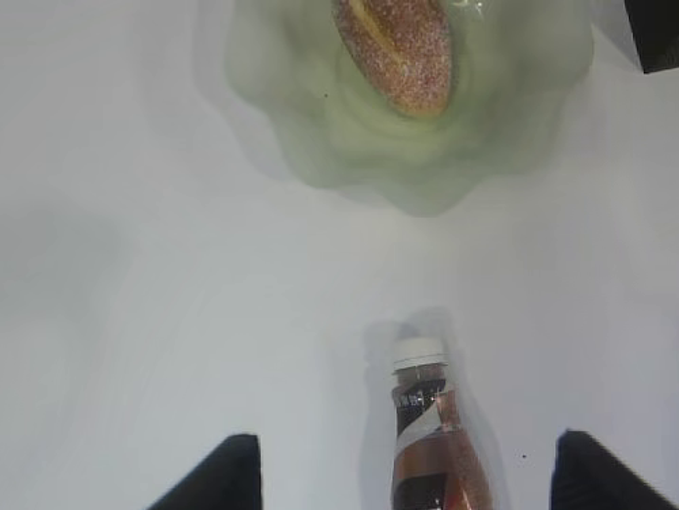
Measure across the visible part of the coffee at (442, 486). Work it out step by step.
Actual size ≈ 5.5 cm
Edges: (391, 496), (486, 479)
Size in the image = √((486 − 391)² + (496 − 479)²) = 97 px
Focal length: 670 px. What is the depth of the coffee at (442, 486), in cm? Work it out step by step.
Depth = focal length × actual size ÷ size in the image = 670 × 5.5 ÷ 97 = 38.0 cm
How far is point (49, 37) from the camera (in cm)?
44.7
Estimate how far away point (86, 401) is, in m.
0.416
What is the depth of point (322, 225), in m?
0.437
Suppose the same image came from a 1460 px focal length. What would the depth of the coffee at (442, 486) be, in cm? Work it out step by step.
Depth = focal length × actual size ÷ size in the image = 1460 × 5.5 ÷ 97 = 82.8 cm
